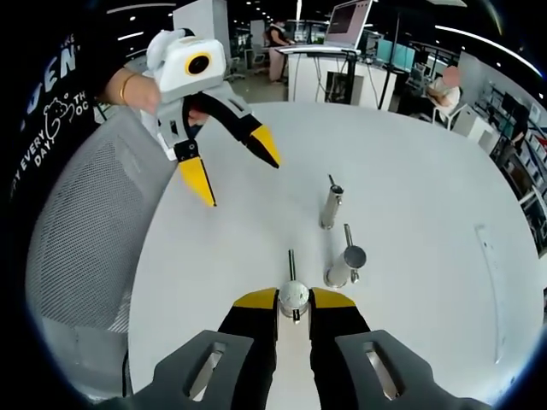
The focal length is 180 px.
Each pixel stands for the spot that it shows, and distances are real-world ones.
the point at <195, 209> ↔ the point at <297, 334> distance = 203 mm.
the point at <286, 296> ↔ the point at <326, 280> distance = 84 mm.
the point at <177, 319> ↔ the point at <275, 203> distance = 189 mm.
camera depth of the point at <195, 209> = 232 mm.
camera-nearest of the point at <326, 280> and the point at <297, 334> = The point at <297, 334>.
